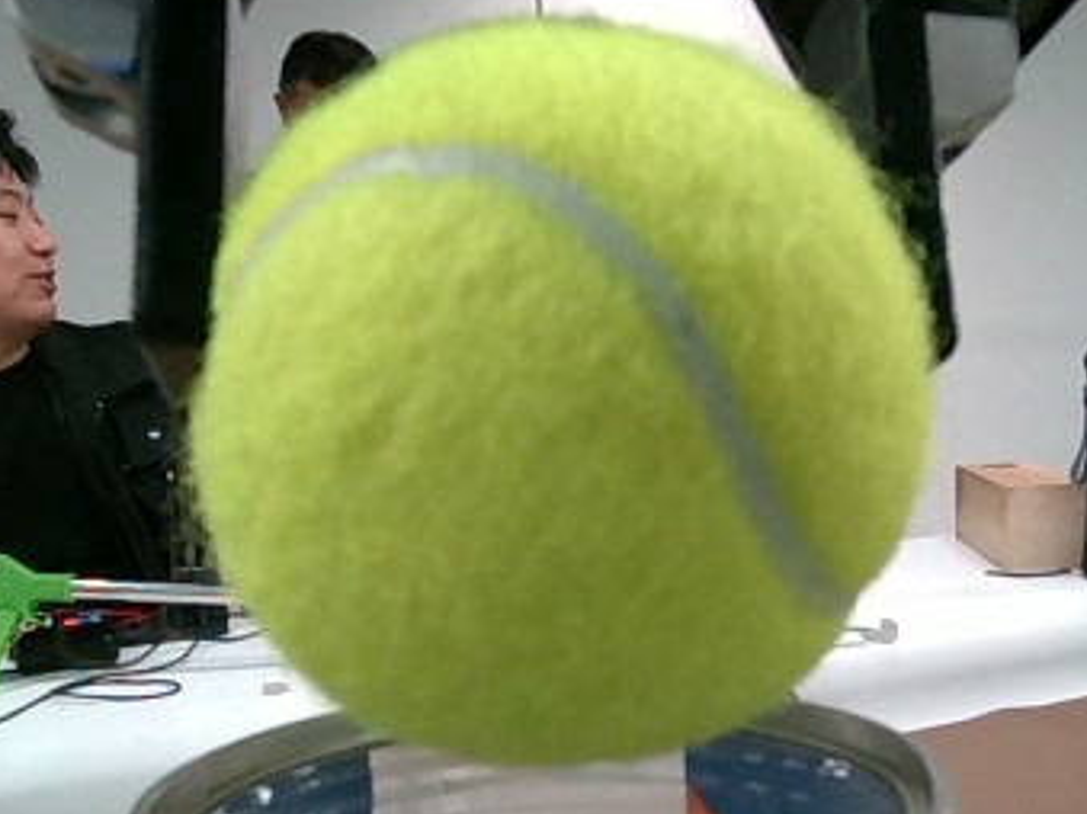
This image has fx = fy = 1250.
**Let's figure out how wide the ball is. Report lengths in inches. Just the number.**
2.1

